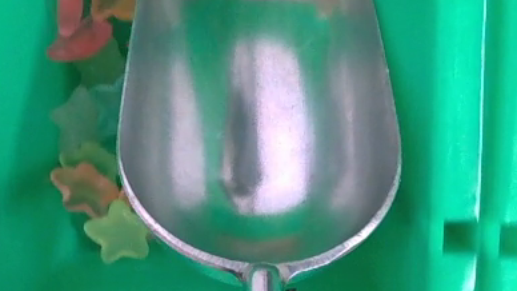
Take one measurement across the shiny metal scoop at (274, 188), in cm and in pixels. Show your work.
Actual span ≈ 5.2 cm
Edges: (124, 188), (396, 188)
Span in pixels = 396 - 124 = 272 px
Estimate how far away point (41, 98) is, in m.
0.157
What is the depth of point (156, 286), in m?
0.156
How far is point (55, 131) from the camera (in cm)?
16.4
